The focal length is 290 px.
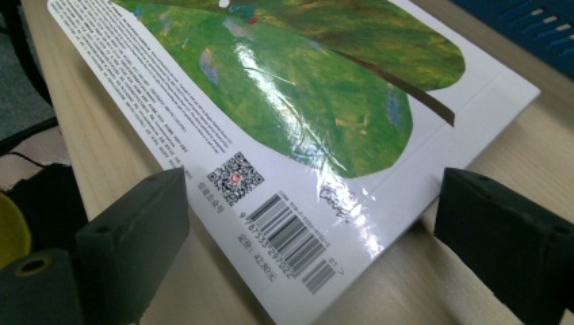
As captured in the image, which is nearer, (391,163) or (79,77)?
(391,163)

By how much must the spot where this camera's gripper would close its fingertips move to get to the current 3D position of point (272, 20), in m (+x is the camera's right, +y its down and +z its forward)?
(-0.015, -0.072, 0.018)

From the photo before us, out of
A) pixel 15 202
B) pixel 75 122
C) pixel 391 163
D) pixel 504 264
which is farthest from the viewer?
pixel 15 202

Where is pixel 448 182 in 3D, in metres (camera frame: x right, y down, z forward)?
(0.044, 0.005, 0.079)

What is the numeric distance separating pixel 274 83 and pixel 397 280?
8.0cm

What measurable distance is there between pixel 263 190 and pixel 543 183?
105mm

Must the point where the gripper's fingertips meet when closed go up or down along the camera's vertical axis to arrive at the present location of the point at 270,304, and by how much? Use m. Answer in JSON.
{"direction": "down", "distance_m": 0.034}

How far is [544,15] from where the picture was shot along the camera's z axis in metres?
0.13

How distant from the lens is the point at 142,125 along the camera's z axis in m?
0.10

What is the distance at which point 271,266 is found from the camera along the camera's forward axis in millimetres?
90

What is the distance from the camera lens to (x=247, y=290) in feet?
0.32

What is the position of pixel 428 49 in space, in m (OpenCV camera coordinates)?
(0.053, -0.043, 0.109)

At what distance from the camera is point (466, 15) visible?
15.2 cm

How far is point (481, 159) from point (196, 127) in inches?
4.28

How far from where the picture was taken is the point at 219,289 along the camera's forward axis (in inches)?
3.93

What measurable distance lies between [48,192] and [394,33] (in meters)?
0.22

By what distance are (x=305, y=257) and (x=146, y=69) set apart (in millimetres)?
92

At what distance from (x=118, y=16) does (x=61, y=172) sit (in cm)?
12.6

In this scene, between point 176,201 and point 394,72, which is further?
point 394,72

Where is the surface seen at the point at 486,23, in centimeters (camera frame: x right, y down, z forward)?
(10.3, -7.1, 14.9)

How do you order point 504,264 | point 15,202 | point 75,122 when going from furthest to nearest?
point 15,202, point 75,122, point 504,264

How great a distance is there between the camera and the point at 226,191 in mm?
91

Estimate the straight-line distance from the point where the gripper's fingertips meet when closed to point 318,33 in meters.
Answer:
0.06

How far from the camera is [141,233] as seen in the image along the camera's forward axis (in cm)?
6.0

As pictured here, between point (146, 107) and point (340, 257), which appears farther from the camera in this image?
point (146, 107)

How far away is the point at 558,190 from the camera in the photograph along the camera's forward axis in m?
0.11

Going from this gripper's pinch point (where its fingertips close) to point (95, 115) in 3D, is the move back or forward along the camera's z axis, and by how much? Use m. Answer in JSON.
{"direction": "forward", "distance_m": 0.026}
